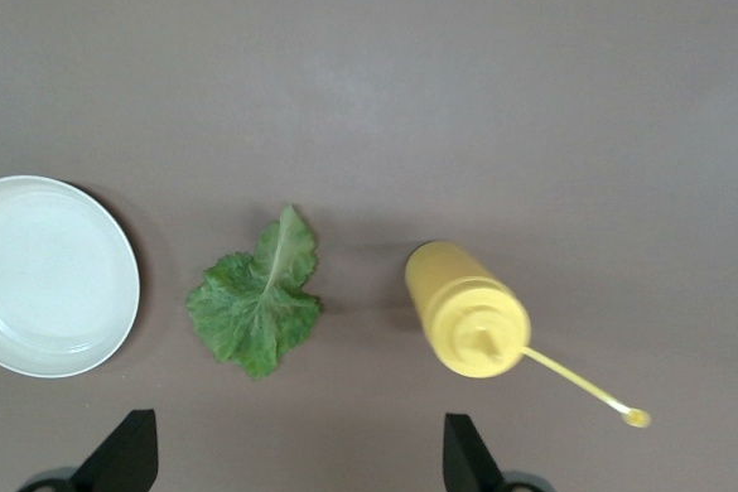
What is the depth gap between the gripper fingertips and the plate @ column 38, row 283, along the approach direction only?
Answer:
Estimated 32.2 cm.
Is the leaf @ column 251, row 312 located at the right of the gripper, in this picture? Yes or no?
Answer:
No.
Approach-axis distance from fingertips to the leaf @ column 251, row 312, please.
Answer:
Estimated 30.1 cm.
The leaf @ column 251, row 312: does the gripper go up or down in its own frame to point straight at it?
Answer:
It's down.
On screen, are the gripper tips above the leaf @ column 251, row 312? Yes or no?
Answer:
No.
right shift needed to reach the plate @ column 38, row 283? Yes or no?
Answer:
No.
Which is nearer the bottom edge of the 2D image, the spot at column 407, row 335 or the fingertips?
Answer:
The fingertips are closer to the bottom edge than the spot at column 407, row 335.
